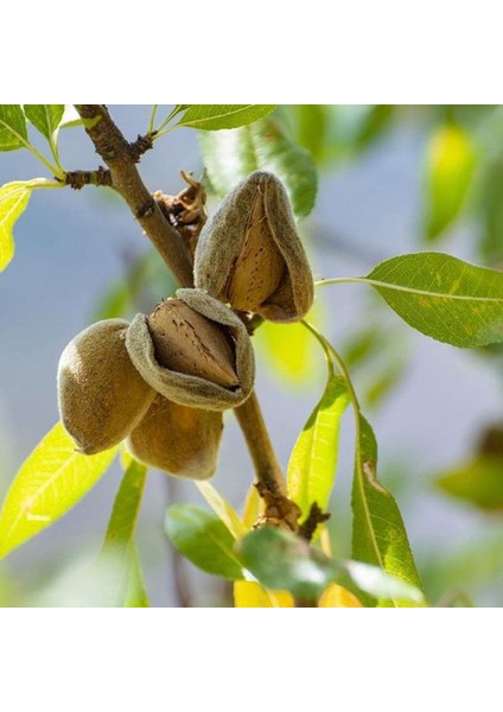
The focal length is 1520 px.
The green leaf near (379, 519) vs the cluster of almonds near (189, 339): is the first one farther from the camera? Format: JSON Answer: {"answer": true}
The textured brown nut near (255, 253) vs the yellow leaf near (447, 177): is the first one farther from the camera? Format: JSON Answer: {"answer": false}
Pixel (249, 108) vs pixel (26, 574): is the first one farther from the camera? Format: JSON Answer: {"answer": false}
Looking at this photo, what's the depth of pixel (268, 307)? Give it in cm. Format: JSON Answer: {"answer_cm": 40.7}
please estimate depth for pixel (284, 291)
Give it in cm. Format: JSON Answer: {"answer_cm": 40.3}
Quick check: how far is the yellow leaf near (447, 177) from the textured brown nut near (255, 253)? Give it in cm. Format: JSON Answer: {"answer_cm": 24.1}
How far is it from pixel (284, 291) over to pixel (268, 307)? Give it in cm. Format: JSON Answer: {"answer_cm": 0.7}
